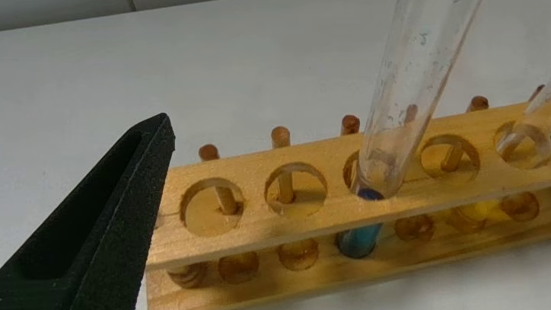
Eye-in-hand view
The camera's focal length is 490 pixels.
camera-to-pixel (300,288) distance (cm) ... 23.5
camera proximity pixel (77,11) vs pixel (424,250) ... pixel (424,250)
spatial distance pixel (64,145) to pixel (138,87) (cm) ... 5.7
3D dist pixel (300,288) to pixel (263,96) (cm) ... 12.8
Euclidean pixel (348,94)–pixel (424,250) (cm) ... 11.3
